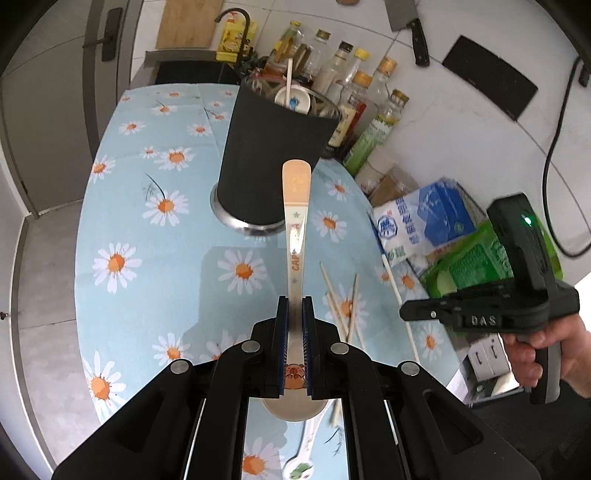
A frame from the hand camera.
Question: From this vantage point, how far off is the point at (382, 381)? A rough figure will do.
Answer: about 67 mm

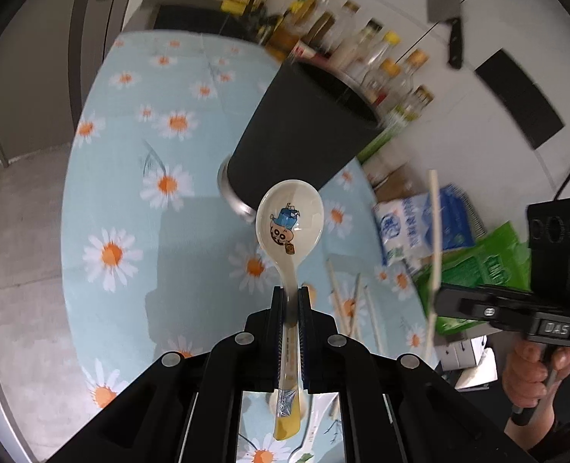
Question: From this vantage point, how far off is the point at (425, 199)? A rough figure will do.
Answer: about 337 mm

